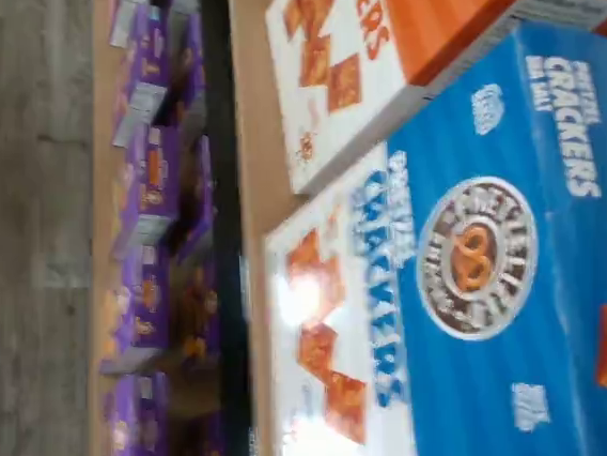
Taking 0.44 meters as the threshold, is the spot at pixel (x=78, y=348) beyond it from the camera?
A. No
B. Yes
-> B. Yes
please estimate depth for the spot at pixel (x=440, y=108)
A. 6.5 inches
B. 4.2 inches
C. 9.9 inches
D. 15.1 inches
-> C. 9.9 inches
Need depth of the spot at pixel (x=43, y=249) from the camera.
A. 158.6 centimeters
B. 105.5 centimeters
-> B. 105.5 centimeters
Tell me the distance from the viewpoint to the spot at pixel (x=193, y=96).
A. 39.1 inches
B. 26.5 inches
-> A. 39.1 inches
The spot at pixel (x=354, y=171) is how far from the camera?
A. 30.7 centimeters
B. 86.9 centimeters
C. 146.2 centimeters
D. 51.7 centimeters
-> A. 30.7 centimeters
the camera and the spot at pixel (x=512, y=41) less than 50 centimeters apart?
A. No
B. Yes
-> B. Yes
